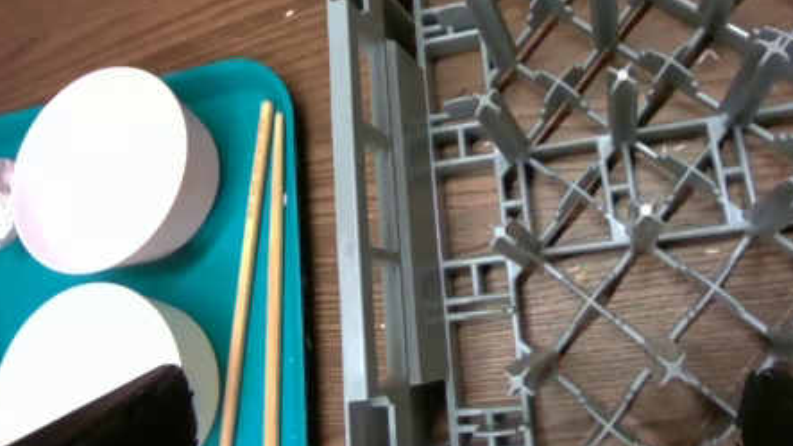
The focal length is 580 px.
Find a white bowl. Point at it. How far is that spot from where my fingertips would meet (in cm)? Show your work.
Where the fingertips would meet: pixel (466, 398), depth ≈ 9.5 cm
White bowl: pixel (117, 162), depth ≈ 35.8 cm
Ahead = object depth - fingertip depth = 35.8 - 9.5 = 26.3 cm
Right of the fingertips ≈ -21.7 cm
Down from the fingertips ≈ -4.9 cm
Straight-line distance = √(ahead² + right² + down²) = √(26.3² + (-21.7)² + (-4.9)²) = 34.4 cm
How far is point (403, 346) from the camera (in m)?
0.24
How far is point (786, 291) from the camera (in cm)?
26.4
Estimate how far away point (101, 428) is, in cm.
7.2
